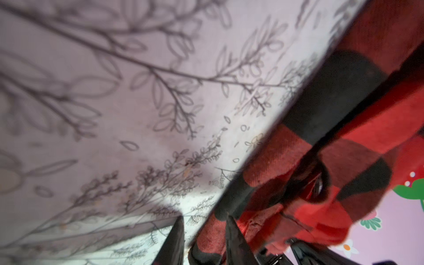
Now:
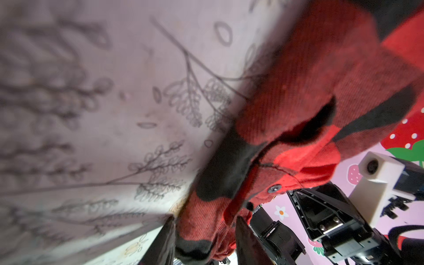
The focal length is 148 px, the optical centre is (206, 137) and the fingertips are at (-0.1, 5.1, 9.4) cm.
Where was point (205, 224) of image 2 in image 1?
[218, 239]
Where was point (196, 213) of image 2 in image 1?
[213, 230]
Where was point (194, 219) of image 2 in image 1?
[212, 234]
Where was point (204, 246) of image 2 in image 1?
[216, 259]
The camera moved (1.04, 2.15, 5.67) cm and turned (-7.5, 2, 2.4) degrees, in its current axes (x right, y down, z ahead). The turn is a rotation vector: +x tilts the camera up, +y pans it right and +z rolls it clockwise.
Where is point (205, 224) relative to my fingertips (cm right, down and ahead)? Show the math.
Match in image 1: (218, 239)
Lens distortion: small, but non-square pixels can throw off triangulation
Depth by eye ≈ 8.5 cm
Right of the camera ≈ -0.1 cm
Down from the camera ≈ 4.7 cm
Offset = (right, down, depth) - fingertips = (-0.1, 4.7, 8.5) - (-0.1, 5.1, 9.4) = (0.0, -0.4, -0.9) cm
Would the fingertips close on that exact spot? yes
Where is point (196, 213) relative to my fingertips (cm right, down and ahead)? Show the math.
Match in image 1: (213, 230)
Lens distortion: small
Corrected for the turn = (213, 230) rotated by (7.5, -2, -2.4) degrees = (211, 205)
Parallax in x = 211 - 196 = 15 px
Pixels from centre = 211 - 206 = 5 px
Depth = (focal length * move right - pixels from centre * move ahead) / parallax = (148 * 1.04 - 5 * 5.67) / 15 = (153.92 - 28.35) / 15 = 125.57 / 15 = 8.4 cm
Right of the camera ≈ -0.6 cm
Down from the camera ≈ 4.0 cm
Offset = (right, down, depth) - fingertips = (-0.6, 4.0, 8.4) - (-0.1, 5.1, 9.4) = (-0.5, -1.1, -1.0) cm
Would the fingertips close on that exact spot? maybe
